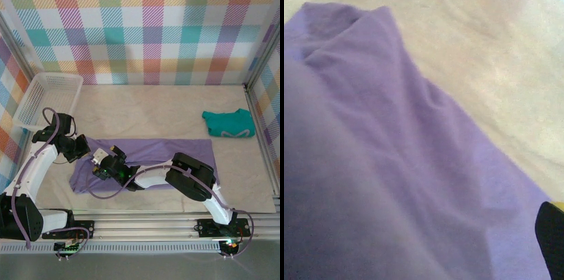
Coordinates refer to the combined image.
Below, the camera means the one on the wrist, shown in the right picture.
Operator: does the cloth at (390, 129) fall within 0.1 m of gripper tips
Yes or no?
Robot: Yes
